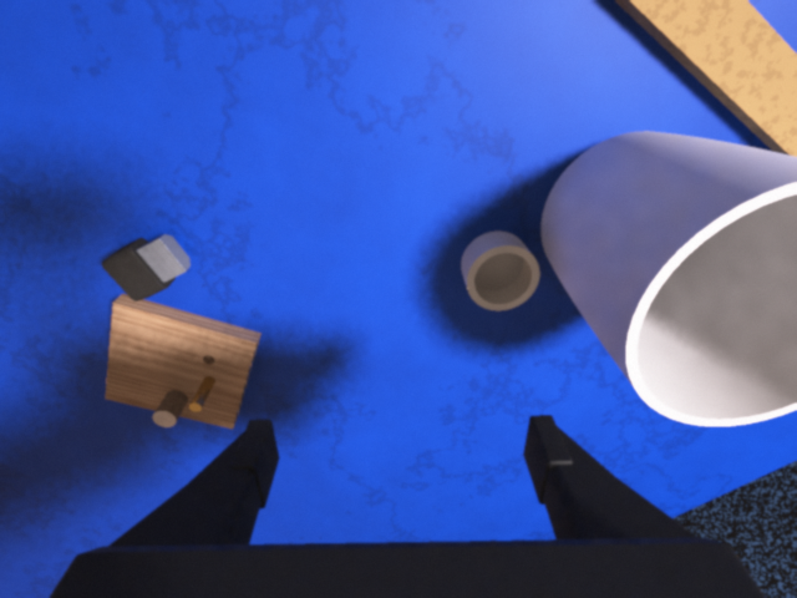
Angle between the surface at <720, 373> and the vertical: 1 deg
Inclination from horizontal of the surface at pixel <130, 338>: 0 deg
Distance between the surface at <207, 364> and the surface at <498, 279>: 16.9 centimeters
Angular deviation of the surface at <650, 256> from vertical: 0 deg
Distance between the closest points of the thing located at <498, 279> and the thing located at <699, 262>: 0.7 centimeters
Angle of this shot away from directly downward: 30 deg
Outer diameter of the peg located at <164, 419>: 1.3 centimeters
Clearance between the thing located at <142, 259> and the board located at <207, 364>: 0.7 centimeters
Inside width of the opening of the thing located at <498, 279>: 2.8 centimeters
